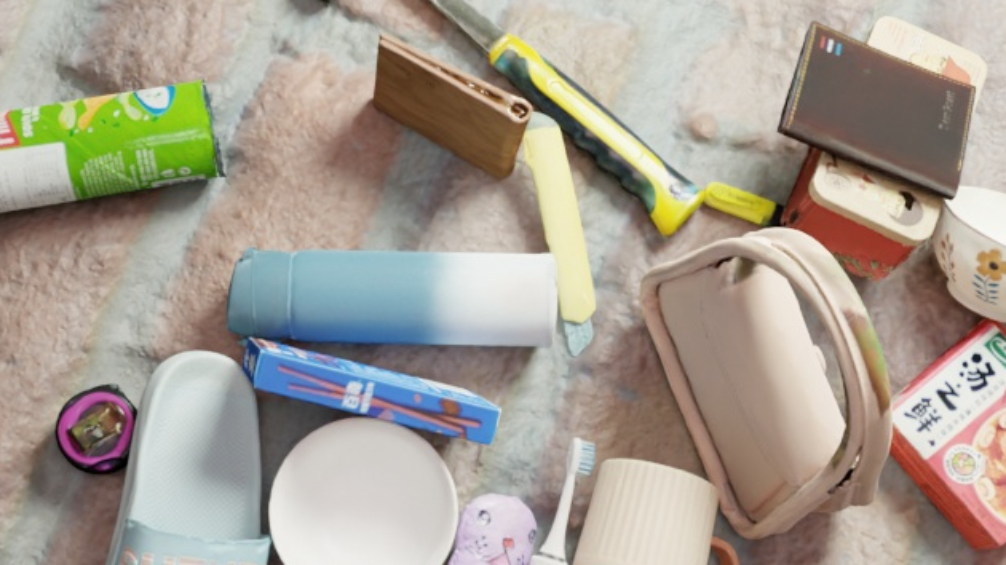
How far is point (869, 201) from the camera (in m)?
0.971
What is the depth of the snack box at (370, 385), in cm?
93.9
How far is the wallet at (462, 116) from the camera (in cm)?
100.0
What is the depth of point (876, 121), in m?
0.957
